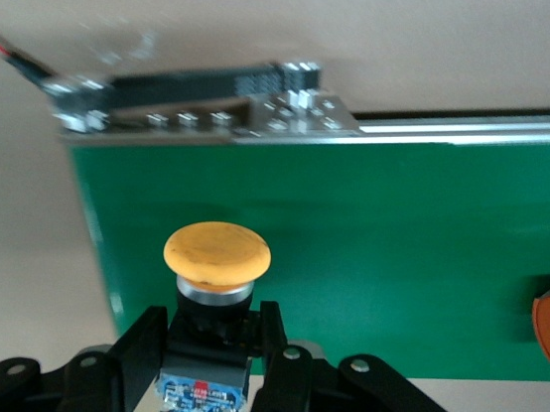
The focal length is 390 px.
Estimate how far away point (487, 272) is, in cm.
18.9
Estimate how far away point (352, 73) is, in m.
0.218
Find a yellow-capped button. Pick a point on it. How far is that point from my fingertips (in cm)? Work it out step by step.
Where the fingertips would meet: pixel (211, 323), depth ≈ 16.4 cm
Yellow-capped button: pixel (217, 255), depth ≈ 14.6 cm
Forward = object depth - fingertip depth = 14.6 - 16.4 = -1.8 cm
Right of the fingertips ≈ 0.4 cm
Down from the fingertips ≈ -3.3 cm
Total distance = sqrt(forward^2 + right^2 + down^2) = sqrt((-1.8)^2 + 0.4^2 + (-3.3)^2) = 3.8 cm
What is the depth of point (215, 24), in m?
0.211
